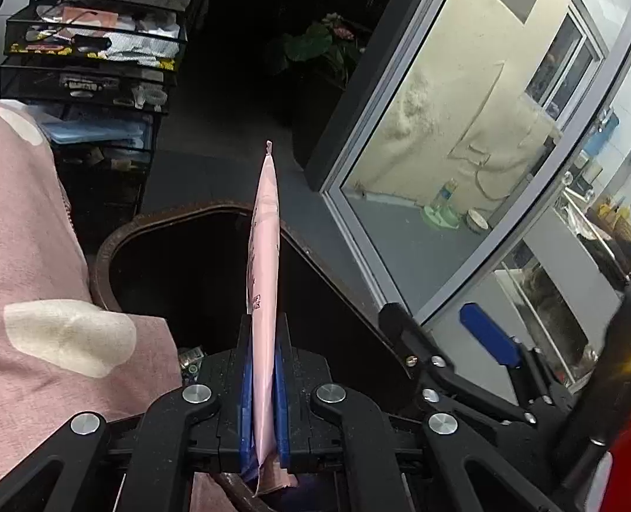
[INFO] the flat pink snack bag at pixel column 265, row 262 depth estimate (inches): 5
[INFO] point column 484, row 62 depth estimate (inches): 57
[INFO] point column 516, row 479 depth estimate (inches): 2
